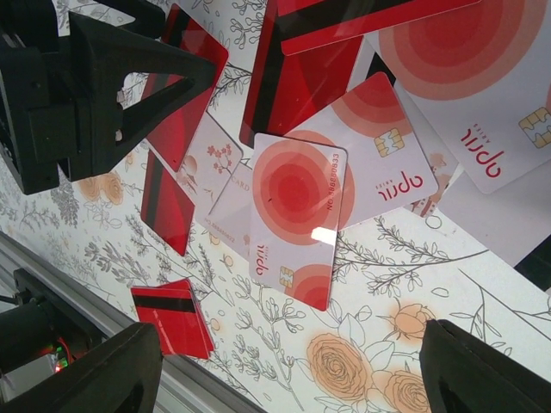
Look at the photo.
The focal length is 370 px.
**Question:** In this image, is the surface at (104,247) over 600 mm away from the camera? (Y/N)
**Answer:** N

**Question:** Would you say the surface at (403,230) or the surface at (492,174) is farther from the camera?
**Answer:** surface at (403,230)

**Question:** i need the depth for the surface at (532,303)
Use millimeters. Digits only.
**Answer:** 132

